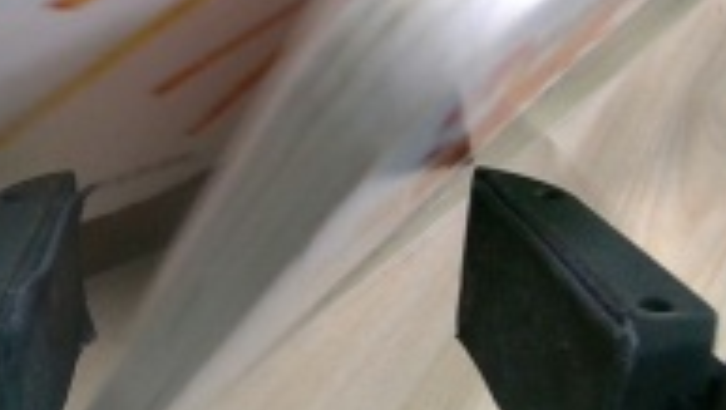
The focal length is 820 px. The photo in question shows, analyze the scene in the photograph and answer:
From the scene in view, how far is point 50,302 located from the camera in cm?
8.1

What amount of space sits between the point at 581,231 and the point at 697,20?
27.1cm

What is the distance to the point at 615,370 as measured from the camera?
0.243 feet

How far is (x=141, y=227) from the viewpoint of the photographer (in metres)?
0.157

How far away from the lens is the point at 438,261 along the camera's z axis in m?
0.204

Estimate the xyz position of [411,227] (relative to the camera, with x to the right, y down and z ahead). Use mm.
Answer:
(11, 5, 204)

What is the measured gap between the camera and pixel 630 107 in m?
0.278

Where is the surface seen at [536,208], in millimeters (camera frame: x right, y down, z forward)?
(18, 0, 93)

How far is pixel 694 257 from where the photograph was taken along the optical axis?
250mm

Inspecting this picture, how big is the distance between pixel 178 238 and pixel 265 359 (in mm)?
30

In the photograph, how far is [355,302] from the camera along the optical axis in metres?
0.186

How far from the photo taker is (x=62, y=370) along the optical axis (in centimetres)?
8.8

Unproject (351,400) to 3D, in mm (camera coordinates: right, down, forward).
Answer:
(-3, 40, 172)

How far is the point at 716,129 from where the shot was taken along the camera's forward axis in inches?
11.55
